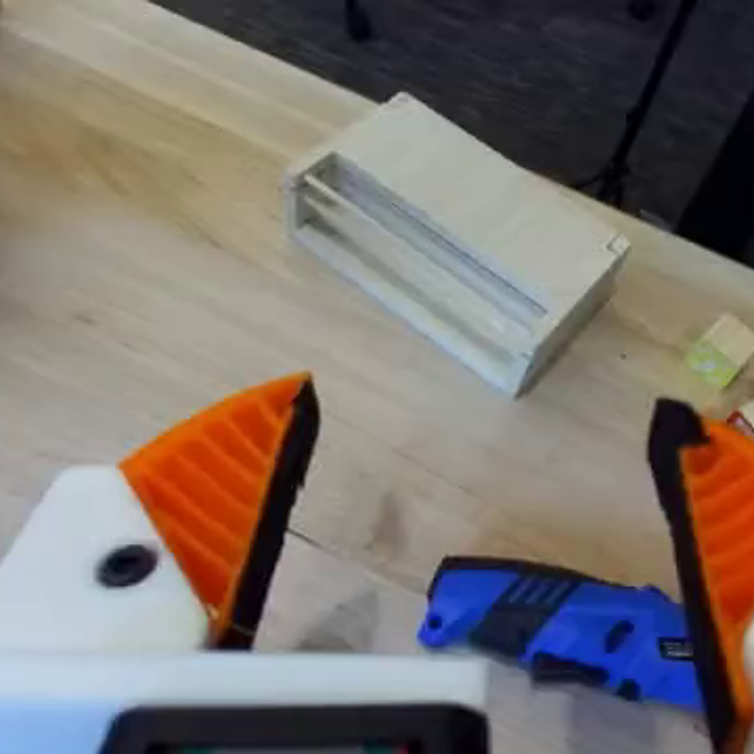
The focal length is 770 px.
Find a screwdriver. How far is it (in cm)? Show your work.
Pixel: (564, 625)
Opposite edges: (558, 684), (580, 573)
Size in pixels = √((580 − 558)² + (684 − 573)²) = 113 px
Real size ≈ 5.3 cm
Distance = focal length × real size ÷ size in pixels = 770 × 5.3 ÷ 113 = 36.1 cm
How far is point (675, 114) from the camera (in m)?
2.127
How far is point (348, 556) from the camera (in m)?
0.388
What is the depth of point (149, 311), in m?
0.445
